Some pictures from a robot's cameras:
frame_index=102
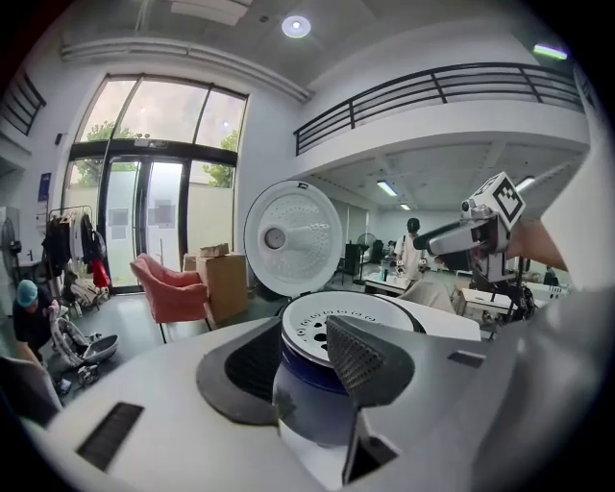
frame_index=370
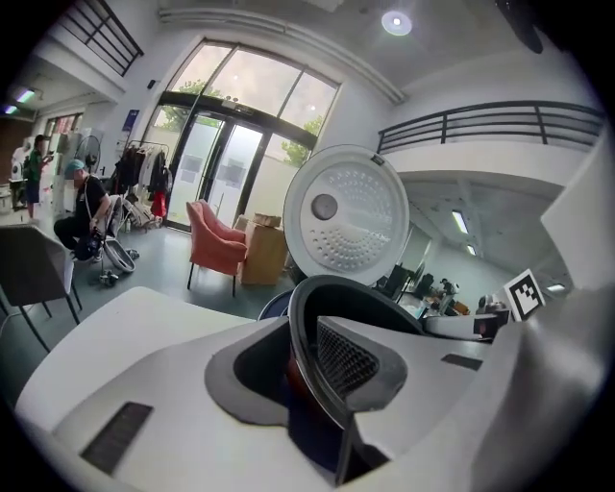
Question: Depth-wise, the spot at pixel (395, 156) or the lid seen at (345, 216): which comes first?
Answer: the lid seen at (345, 216)

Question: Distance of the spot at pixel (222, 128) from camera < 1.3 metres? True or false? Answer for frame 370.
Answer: false

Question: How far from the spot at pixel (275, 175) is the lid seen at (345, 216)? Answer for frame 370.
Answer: 2.91 metres

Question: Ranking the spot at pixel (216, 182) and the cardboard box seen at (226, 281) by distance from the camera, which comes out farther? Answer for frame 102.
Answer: the spot at pixel (216, 182)

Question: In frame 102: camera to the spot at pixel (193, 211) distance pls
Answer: 2.15 metres

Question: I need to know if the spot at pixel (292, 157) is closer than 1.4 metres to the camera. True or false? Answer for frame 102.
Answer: false

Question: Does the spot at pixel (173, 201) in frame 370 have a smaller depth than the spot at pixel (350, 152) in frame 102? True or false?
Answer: false

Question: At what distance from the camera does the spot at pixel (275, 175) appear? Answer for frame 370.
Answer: 2.74 metres

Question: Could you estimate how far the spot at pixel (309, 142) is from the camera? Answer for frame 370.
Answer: 2.65 metres

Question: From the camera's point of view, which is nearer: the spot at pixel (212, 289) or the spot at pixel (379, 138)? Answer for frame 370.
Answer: the spot at pixel (212, 289)

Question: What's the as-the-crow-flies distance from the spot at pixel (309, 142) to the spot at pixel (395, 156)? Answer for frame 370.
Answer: 1.72 metres

